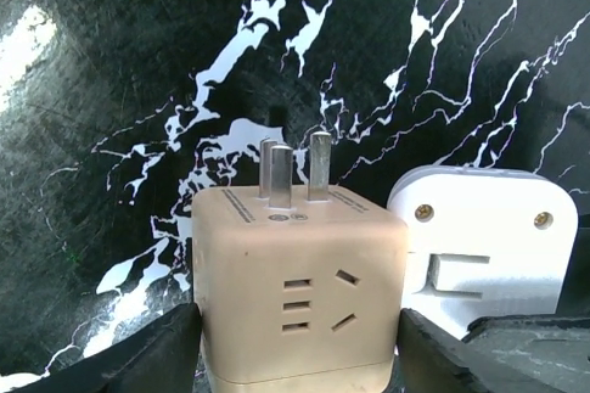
What's the remaining forward stroke to the white plug (cm)? Answer in JSON.
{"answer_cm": 1.8}

With respect to the gripper, is the white plug located on the left or on the right? Answer in JSON.
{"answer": "right"}

Could you estimate how far the beige cube socket is from the fingertips of the gripper (cm)? Answer in JSON.
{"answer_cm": 2.8}

